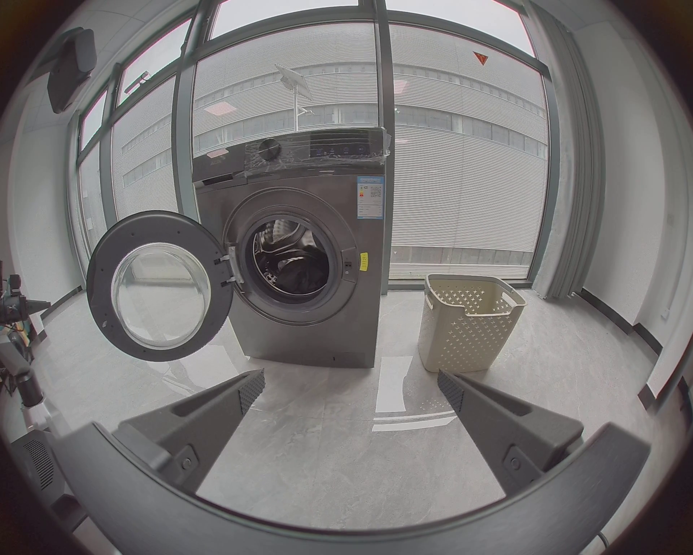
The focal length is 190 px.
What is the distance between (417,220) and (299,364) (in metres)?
1.101

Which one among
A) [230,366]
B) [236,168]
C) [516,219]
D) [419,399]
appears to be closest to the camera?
[236,168]

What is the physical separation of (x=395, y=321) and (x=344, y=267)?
2.039 feet

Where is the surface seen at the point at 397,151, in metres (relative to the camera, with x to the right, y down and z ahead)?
(0.304, -0.762, 0.983)

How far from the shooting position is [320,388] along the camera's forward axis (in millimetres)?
656

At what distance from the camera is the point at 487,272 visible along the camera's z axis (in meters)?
1.353

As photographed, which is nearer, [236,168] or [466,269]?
[236,168]

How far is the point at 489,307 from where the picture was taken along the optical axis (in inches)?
29.44

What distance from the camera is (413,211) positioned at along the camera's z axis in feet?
3.786

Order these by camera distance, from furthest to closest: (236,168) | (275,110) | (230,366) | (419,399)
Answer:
1. (275,110)
2. (230,366)
3. (419,399)
4. (236,168)

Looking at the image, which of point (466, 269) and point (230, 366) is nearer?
point (230, 366)

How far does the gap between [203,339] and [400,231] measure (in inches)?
47.51

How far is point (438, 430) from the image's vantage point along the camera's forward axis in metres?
0.473

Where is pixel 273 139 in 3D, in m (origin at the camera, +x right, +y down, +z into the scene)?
(-0.192, -0.356, 0.397)

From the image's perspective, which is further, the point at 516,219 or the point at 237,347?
the point at 516,219

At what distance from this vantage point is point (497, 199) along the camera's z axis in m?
1.071

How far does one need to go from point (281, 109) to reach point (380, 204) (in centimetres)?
113.8

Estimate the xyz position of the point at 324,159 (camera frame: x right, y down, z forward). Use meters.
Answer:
(-0.057, -0.289, 0.412)

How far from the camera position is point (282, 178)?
0.444 m

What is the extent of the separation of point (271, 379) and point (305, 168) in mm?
767

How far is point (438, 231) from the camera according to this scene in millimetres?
1214

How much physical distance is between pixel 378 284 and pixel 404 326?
0.537m

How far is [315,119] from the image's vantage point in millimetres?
961
